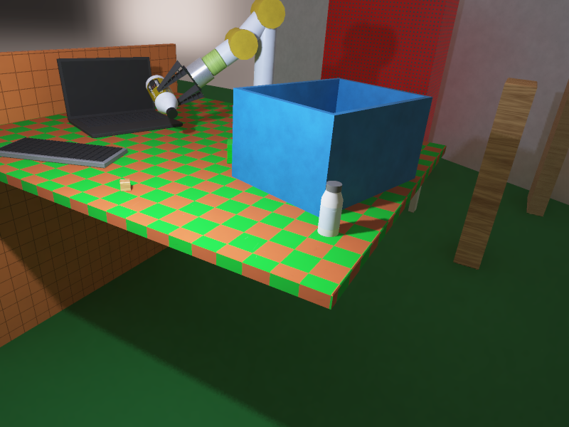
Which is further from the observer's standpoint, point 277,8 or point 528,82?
point 528,82

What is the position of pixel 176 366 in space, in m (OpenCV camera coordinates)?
(-0.388, 0.546, 1.527)

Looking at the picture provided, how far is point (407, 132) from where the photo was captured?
3.431 ft

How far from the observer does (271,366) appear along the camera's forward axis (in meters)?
1.559

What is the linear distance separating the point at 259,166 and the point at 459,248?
162.9 cm

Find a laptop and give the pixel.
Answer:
[110,96]

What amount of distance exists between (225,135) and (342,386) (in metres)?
0.957

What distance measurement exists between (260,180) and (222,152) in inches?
11.30

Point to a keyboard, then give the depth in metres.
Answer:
[62, 152], 1.108 metres

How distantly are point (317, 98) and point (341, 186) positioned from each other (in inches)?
19.01

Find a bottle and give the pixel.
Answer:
(162, 97)

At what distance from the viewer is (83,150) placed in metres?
1.134

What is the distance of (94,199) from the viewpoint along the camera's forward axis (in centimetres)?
91.2

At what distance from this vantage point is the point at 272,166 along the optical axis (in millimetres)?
972

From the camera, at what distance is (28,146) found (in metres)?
1.133

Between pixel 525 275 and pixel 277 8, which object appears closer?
pixel 277 8

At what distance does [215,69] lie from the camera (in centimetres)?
123.3

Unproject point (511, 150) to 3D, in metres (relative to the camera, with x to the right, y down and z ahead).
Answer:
(1.055, -0.292, 1.982)

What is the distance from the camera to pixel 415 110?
1036 mm

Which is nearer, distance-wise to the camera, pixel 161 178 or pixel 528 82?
pixel 161 178
